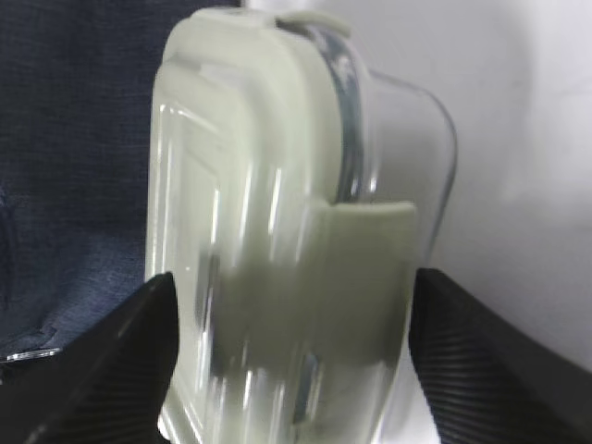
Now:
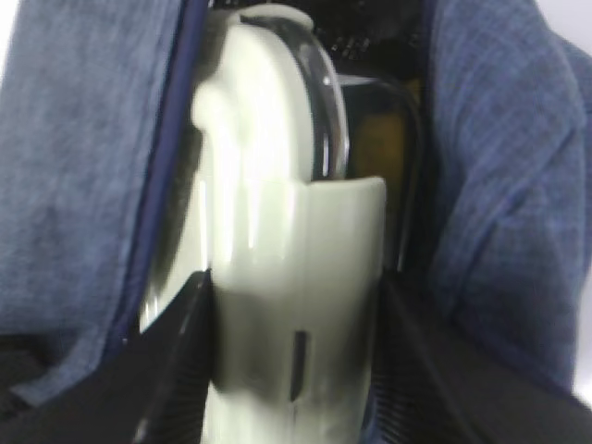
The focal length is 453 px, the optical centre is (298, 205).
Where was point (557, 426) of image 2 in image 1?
on the gripper
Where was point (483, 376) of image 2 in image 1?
on the gripper
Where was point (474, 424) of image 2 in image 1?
on the gripper
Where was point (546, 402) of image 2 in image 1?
on the gripper
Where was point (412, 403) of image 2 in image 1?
on the gripper
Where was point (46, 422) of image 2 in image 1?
on the gripper
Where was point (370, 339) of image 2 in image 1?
on the gripper
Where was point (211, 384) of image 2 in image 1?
on the gripper
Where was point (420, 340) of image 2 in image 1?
on the gripper
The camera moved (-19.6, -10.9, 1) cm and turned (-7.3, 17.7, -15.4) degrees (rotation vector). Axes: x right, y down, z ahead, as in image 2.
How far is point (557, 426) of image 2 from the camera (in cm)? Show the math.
Same point in image 1: it moves with the camera, so can't triangulate
Depth by eye: about 5.7 cm
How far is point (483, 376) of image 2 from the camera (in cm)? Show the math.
Same point in image 1: it moves with the camera, so can't triangulate
Depth by eye: about 7.2 cm
